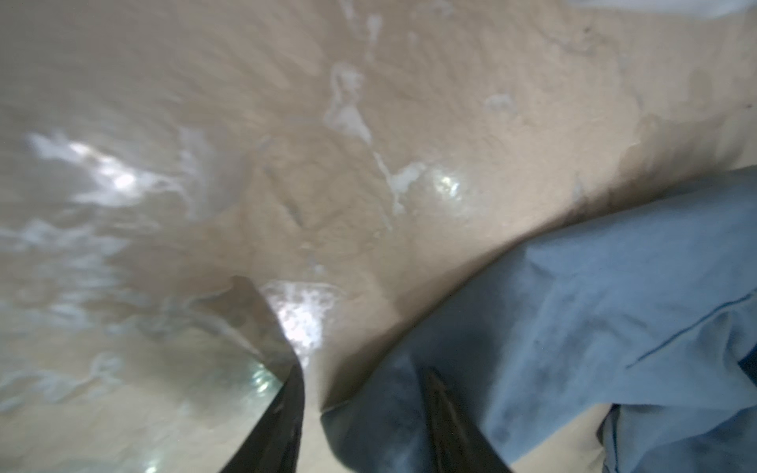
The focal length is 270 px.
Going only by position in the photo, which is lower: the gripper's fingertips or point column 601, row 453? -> point column 601, row 453
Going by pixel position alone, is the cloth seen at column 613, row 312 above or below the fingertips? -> above
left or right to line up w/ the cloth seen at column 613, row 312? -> right
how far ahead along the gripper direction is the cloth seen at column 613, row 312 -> 38 mm
